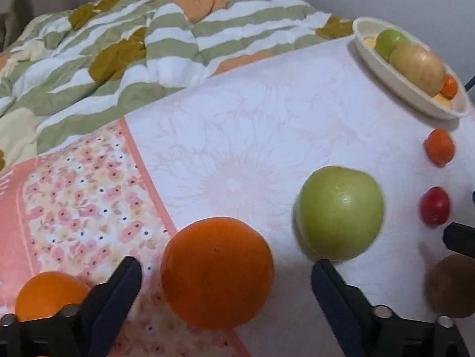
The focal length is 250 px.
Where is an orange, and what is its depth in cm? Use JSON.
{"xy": [218, 272], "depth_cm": 10.2}
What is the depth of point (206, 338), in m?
0.126
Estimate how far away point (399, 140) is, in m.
0.194
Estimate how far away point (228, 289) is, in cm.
10.2
